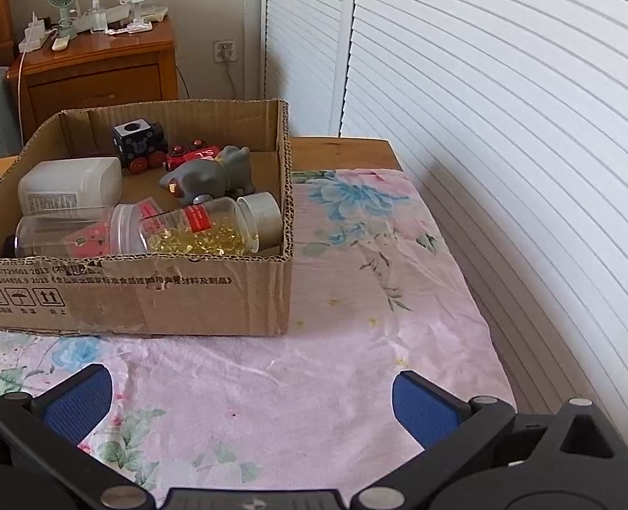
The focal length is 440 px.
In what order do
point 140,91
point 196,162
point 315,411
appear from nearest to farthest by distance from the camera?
point 315,411 < point 196,162 < point 140,91

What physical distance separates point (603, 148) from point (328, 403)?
1.052ft

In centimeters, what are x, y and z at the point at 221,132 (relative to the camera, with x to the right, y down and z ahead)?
(-9.6, -13.1, 44.5)

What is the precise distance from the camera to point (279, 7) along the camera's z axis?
3.915ft

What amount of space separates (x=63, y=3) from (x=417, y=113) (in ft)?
3.58

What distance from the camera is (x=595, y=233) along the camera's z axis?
34.8cm

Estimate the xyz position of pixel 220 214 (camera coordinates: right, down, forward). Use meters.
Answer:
(-0.059, -0.026, 0.272)

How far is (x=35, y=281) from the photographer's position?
240 millimetres

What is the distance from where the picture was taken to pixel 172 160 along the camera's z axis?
0.39 m

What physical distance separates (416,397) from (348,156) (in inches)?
16.13

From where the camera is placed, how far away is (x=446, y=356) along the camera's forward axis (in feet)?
0.98

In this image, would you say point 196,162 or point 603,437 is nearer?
point 603,437

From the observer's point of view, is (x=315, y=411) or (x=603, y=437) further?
(x=315, y=411)

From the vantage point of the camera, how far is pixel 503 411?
0.09m

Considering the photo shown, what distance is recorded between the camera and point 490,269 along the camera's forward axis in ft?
1.68

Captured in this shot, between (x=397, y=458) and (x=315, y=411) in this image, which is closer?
(x=397, y=458)

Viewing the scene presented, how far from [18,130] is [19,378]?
3.496 feet

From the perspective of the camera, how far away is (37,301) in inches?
9.97

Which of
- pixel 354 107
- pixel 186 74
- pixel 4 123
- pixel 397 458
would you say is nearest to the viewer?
pixel 397 458

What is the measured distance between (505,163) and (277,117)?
259 millimetres

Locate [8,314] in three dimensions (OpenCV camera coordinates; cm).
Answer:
(-22.2, 4.3, 26.1)

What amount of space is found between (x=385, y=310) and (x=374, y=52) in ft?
1.72

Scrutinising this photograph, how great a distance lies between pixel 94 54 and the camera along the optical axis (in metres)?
0.95
